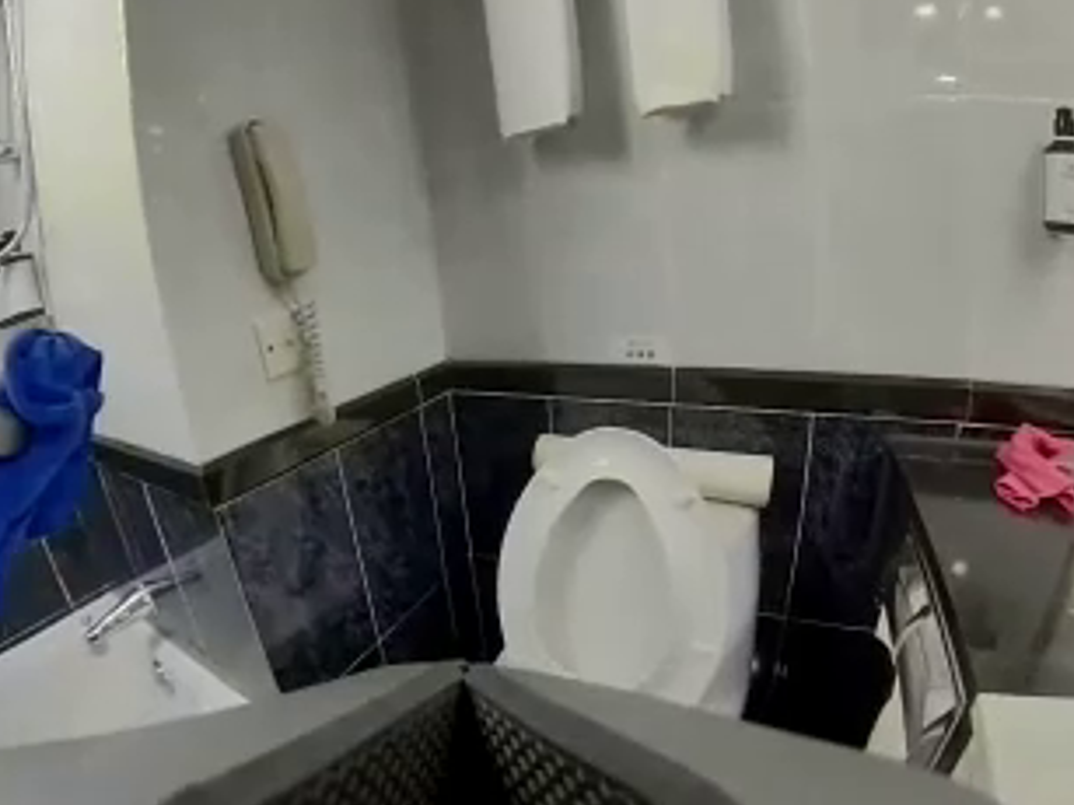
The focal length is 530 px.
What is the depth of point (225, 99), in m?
0.618
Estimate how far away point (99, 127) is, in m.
0.563
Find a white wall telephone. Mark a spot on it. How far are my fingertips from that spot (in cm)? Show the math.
Where the fingertips would meet: at (437, 650), depth ≈ 10.7 cm
White wall telephone: at (274, 201), depth ≈ 65.2 cm
Ahead = object depth - fingertip depth = 65.2 - 10.7 = 54.5 cm
Right of the fingertips ≈ -25.3 cm
Down from the fingertips ≈ -32.1 cm
Distance = √(ahead² + right² + down²) = √(54.5² + (-25.3)² + (-32.1)²) = 68.1 cm
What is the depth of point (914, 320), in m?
0.632
